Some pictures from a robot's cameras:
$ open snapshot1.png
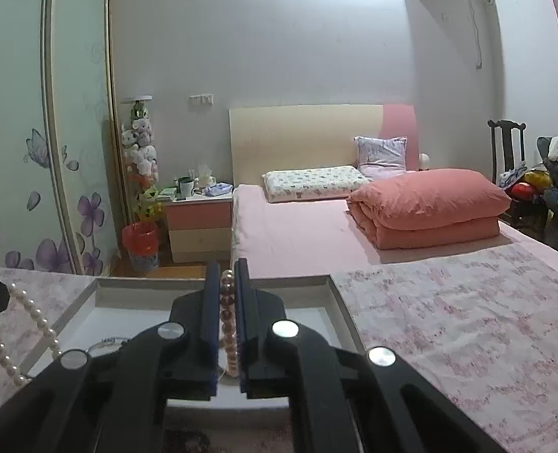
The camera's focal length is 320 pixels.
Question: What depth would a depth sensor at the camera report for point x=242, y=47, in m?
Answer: Its depth is about 2.02 meters.

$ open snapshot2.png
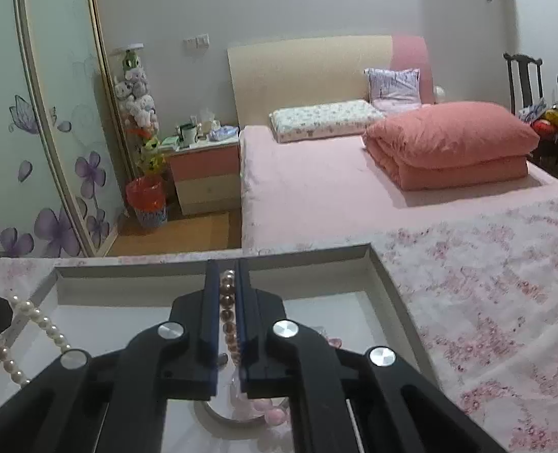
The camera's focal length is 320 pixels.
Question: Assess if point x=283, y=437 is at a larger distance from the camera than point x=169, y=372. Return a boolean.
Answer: True

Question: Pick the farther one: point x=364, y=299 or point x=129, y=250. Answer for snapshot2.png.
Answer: Probably point x=129, y=250.

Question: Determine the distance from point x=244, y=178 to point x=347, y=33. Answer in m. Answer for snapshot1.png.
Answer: They're about 1.41 meters apart.

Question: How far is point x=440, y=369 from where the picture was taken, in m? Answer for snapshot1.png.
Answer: Around 0.27 meters.

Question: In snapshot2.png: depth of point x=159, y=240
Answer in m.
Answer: Roughly 1.79 meters.

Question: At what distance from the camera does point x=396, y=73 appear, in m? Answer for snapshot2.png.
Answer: Estimated at 1.88 meters.

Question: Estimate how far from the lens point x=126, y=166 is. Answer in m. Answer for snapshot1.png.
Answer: Somewhere near 2.07 meters.

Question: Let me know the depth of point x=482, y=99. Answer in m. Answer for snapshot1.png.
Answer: The depth is 2.36 meters.

